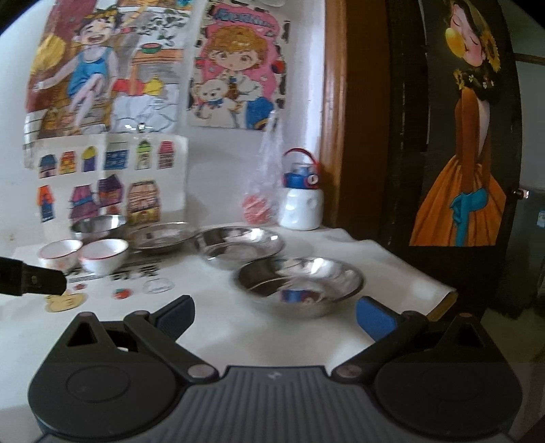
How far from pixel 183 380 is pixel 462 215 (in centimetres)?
109.9

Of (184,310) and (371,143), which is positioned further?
(371,143)

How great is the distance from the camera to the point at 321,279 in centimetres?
34.6

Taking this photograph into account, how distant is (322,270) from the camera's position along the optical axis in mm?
354

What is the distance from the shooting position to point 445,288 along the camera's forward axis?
354 millimetres

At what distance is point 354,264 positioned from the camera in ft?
1.46

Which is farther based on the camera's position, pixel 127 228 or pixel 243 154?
pixel 243 154

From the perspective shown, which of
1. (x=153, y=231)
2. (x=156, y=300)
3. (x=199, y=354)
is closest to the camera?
(x=199, y=354)

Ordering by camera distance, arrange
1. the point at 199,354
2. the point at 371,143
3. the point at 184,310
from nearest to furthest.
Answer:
the point at 184,310
the point at 199,354
the point at 371,143

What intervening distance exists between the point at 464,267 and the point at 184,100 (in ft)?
4.08

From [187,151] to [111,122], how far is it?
7.91 inches

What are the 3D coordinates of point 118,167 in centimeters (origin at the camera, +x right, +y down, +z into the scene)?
(-34.8, -15.4, 46.9)

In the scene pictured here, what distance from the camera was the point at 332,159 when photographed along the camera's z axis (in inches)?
24.93

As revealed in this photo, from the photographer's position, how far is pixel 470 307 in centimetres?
102.6

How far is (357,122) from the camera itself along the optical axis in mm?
605

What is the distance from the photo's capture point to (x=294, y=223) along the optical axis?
24.11 inches

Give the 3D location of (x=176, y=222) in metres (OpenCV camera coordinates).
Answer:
(-0.224, -0.031, 0.542)

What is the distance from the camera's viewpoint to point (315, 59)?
0.61 m

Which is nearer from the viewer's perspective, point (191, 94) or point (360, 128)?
point (191, 94)

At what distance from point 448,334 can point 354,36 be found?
76.2cm

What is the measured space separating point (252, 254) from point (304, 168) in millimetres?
275

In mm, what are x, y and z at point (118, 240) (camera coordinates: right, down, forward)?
(-279, 7, 387)

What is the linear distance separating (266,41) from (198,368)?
751 millimetres
